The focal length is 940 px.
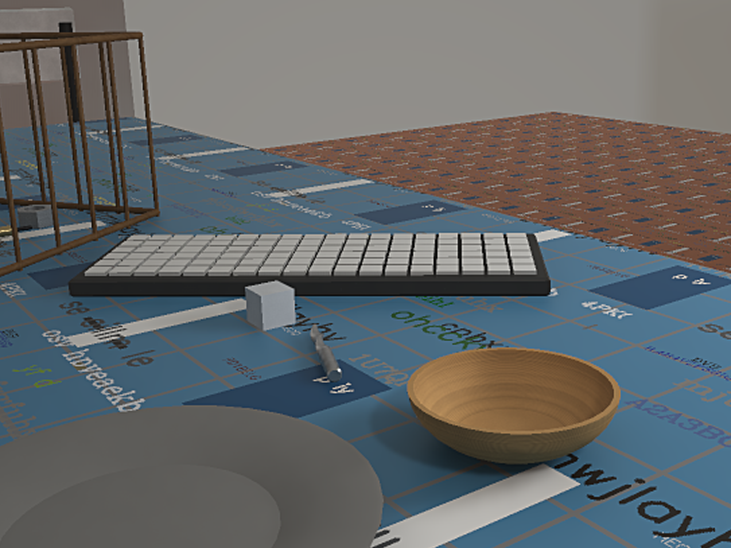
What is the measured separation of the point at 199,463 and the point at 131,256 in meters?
0.344

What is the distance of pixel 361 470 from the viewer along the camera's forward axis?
41.7cm

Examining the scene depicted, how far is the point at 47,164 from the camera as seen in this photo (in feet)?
2.657

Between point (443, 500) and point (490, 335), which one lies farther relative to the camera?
point (490, 335)

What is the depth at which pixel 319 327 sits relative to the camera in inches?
25.00

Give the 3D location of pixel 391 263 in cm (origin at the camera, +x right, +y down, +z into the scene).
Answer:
(2.0, -0.8, 71.7)

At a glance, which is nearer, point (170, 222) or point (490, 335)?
point (490, 335)

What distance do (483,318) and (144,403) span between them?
237mm

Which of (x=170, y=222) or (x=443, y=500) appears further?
(x=170, y=222)

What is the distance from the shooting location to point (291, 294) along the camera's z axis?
0.638 meters

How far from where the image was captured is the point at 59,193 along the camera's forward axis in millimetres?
1095

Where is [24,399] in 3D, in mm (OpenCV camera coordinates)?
(-192, 71, 539)

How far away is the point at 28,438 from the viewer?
18.05 inches

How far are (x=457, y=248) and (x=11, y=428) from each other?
0.374 meters

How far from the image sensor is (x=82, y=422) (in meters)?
0.474

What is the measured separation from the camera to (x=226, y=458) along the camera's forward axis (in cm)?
44.9

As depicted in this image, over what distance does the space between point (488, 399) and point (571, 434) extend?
87 mm
